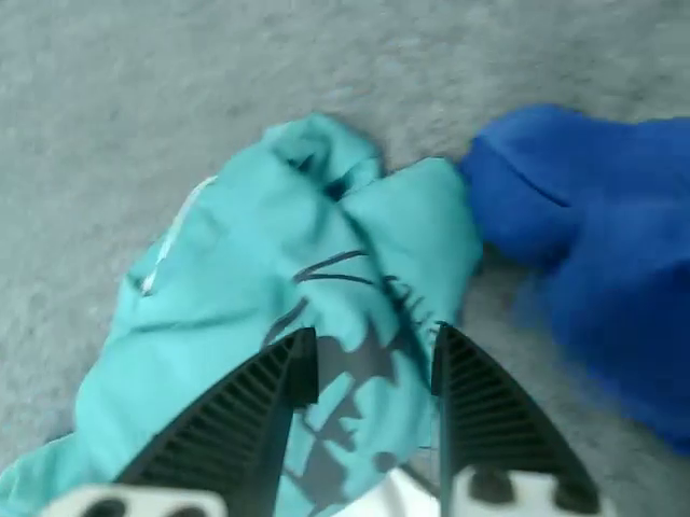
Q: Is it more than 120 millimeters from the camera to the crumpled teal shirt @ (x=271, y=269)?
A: Yes.
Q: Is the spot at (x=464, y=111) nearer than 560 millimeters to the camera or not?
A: Yes.
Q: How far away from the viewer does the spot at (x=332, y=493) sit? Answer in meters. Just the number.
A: 0.204
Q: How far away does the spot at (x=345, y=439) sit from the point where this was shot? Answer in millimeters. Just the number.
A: 205
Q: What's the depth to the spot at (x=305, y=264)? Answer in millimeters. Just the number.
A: 209
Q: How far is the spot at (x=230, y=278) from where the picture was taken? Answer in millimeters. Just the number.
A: 229
